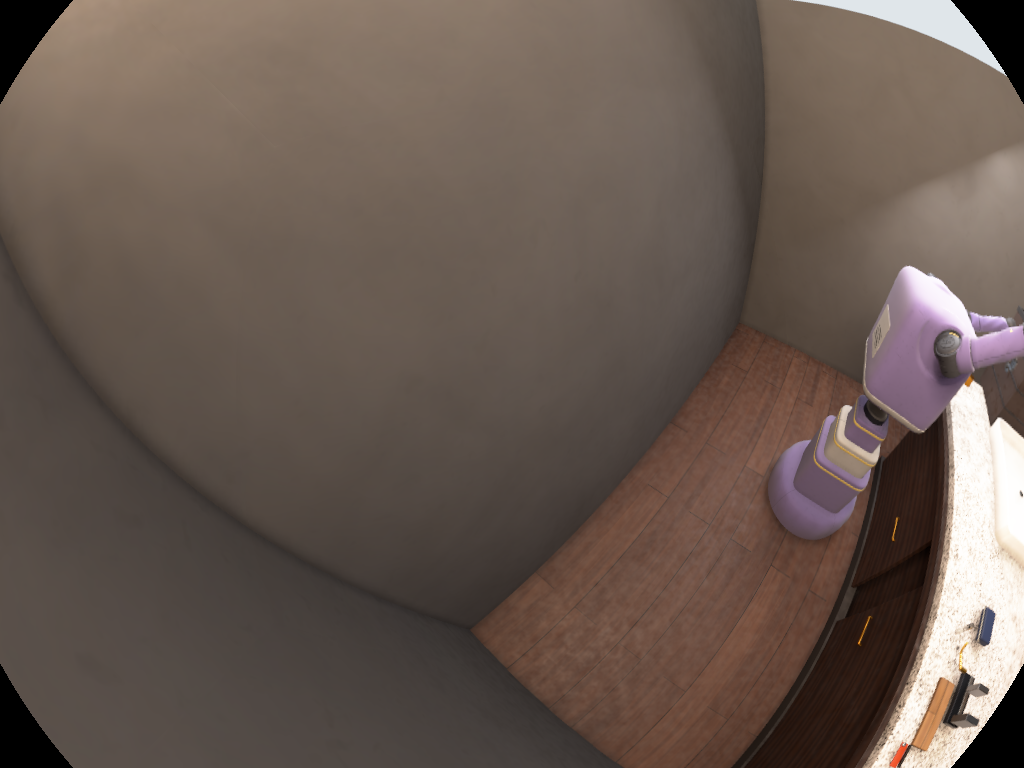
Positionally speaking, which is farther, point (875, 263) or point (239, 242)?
point (875, 263)

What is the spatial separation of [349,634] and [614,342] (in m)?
1.024

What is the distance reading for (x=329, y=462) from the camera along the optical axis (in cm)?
54.3

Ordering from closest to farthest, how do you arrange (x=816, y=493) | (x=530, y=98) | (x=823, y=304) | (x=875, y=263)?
(x=530, y=98)
(x=816, y=493)
(x=875, y=263)
(x=823, y=304)

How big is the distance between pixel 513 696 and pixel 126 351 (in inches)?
56.91

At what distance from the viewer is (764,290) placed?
216.2 centimetres

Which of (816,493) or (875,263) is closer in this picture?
(816,493)

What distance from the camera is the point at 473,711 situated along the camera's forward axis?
1.936 feet

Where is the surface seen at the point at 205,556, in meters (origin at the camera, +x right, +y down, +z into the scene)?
(-0.401, 0.226, 0.296)

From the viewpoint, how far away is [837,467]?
1074 millimetres

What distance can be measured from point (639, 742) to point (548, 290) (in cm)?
180.1

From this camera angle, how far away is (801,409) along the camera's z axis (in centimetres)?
182.1

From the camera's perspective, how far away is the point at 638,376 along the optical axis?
130.5cm

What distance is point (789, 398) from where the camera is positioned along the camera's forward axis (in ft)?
6.254

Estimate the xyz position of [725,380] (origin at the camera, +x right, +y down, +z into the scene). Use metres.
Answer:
(1.493, -0.024, 2.149)

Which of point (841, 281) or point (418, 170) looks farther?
point (841, 281)

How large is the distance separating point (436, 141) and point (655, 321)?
3.331ft

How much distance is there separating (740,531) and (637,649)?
0.797 meters

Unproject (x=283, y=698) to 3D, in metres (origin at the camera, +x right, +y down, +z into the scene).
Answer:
(-0.258, 0.355, 0.220)

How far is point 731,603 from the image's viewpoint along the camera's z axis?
47.77 inches

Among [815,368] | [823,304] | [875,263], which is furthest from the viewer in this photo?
[815,368]

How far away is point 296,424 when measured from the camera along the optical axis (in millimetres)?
472

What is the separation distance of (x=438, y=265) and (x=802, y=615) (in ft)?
6.835
